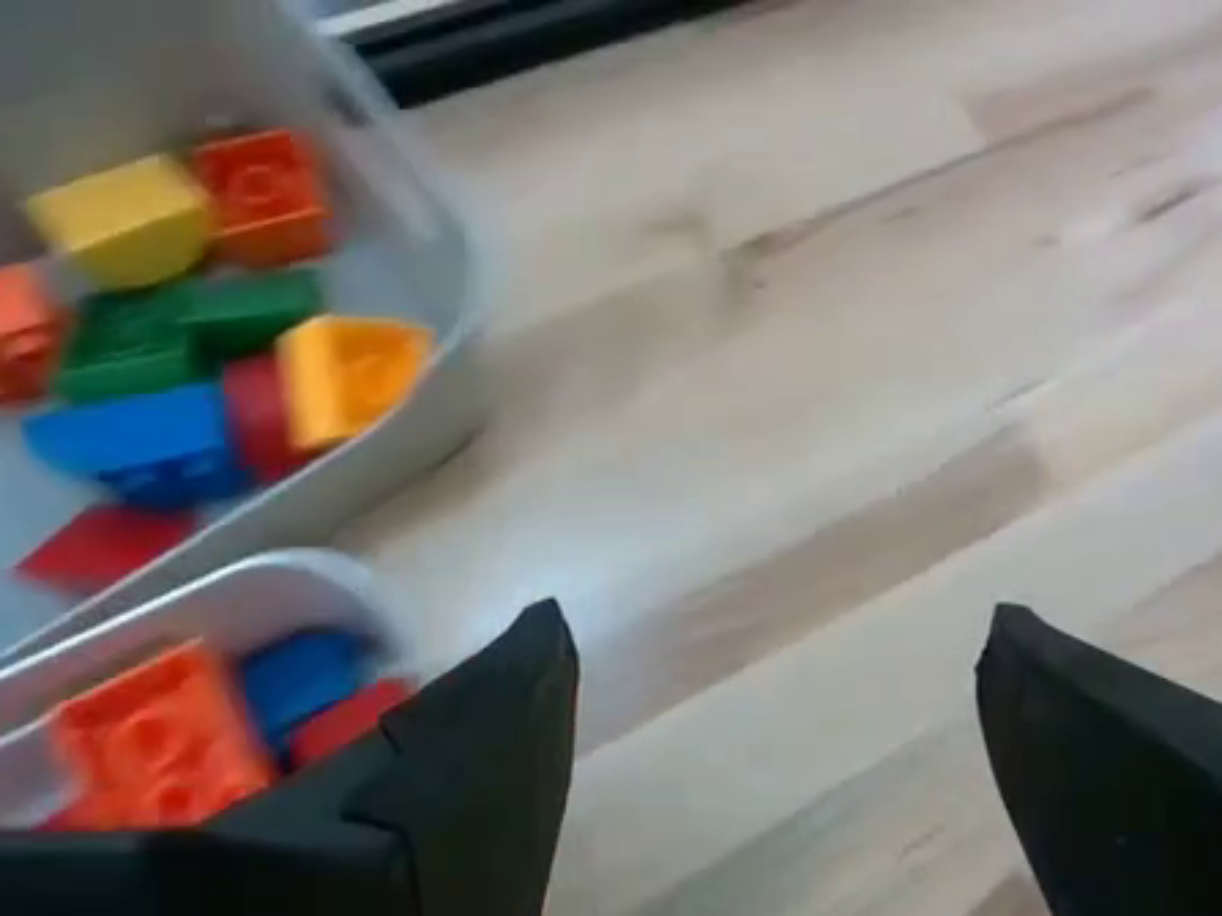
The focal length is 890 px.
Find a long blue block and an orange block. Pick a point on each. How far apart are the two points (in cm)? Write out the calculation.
Long blue block: at (140, 441), depth ≈ 23.1 cm
Orange block: at (151, 736), depth ≈ 18.9 cm
Offset in the image plane ≈ 7.2 cm
Depth offset = 23.1 - 18.9 = 4.2 cm
Distance = √(offset in the image plane² + depth offset²) = √(7.2² + 4.2²) = 8.3 cm
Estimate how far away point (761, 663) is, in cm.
27.5
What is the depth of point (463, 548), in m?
0.271
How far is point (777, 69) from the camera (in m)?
0.342
